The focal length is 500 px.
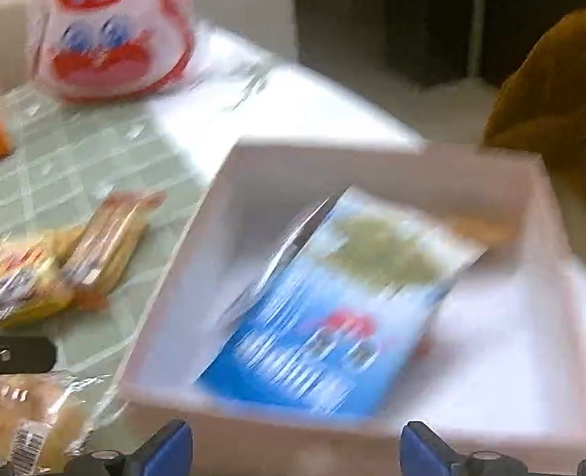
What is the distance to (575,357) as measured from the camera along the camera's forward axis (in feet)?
0.649

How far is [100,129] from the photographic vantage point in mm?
522

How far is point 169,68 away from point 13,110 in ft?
0.813

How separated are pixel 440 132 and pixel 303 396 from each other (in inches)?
75.08

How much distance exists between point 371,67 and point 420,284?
7.855ft

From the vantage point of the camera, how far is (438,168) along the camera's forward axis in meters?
0.316

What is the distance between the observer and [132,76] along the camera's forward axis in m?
0.547

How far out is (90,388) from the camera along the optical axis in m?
0.273

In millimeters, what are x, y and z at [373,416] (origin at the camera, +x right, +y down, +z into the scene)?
(39, 85, 233)

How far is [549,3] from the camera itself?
1727 millimetres

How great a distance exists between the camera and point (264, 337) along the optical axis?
0.265 m

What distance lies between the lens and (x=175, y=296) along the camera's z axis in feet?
0.832

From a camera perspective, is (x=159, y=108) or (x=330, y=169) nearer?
(x=330, y=169)

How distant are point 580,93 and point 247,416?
602 millimetres

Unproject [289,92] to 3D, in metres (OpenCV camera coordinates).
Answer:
(-0.003, -0.154, 0.524)

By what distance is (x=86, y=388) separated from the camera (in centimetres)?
27.4

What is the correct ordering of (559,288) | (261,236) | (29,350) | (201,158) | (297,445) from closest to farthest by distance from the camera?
(297,445), (29,350), (559,288), (261,236), (201,158)

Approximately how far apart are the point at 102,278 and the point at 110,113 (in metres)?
0.297

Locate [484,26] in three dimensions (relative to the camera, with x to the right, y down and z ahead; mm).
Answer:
(877, -1009, 2127)

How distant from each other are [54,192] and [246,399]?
0.305 metres

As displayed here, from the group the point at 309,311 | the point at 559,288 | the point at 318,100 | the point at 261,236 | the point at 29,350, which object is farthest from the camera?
the point at 318,100

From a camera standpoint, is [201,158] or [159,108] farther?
[159,108]

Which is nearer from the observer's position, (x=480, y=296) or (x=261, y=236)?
(x=480, y=296)
